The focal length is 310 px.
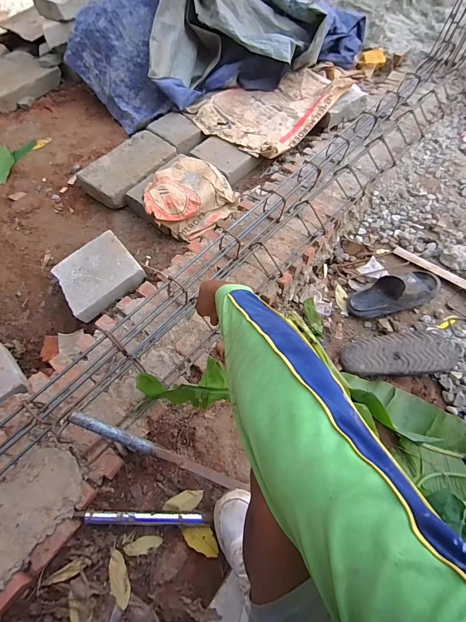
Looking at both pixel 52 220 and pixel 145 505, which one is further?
pixel 52 220

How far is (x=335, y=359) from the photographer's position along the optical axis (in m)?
0.909

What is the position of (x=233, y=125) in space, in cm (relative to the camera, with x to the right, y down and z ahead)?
(0.2, -74.5, 124.6)

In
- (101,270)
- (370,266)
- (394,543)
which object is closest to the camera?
(394,543)

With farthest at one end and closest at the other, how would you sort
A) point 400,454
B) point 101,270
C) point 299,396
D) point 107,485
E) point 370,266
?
point 370,266
point 101,270
point 400,454
point 107,485
point 299,396

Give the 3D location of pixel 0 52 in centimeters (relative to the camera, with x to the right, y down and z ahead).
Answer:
(-123.9, -137.2, 158.2)

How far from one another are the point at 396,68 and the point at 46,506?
2268 millimetres

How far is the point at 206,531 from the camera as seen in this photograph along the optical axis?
0.644 m

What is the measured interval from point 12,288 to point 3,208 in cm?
32.7

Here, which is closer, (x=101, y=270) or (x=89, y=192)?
(x=101, y=270)

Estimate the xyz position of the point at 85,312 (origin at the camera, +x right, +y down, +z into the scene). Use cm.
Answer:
(-43.4, 0.2, 90.5)

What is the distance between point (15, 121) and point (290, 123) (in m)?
1.221

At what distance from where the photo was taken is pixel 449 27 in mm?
1480

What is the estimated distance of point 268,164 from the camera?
49.44 inches

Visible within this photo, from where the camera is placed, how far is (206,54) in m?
1.394

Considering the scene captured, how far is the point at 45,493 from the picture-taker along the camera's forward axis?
632 millimetres

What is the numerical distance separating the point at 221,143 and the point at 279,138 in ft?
0.768

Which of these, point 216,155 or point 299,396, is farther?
point 216,155

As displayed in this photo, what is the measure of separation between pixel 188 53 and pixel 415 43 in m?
1.252

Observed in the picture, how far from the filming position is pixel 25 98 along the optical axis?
54.43 inches

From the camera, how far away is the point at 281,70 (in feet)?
4.248

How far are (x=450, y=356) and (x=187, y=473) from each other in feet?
2.330

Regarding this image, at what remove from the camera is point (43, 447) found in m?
0.672
